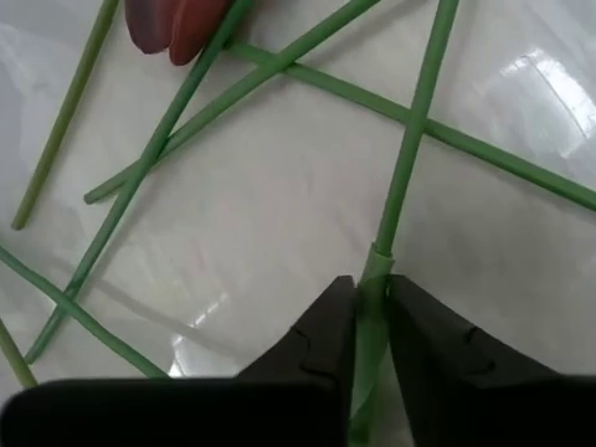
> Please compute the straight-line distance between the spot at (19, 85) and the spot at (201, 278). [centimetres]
13.7 centimeters
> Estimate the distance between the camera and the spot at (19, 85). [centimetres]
20.2 centimeters.
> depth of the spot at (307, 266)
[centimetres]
Roughly 13.5 centimeters from the viewpoint.
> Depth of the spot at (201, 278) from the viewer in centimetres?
Roughly 15.7 centimeters from the viewpoint.
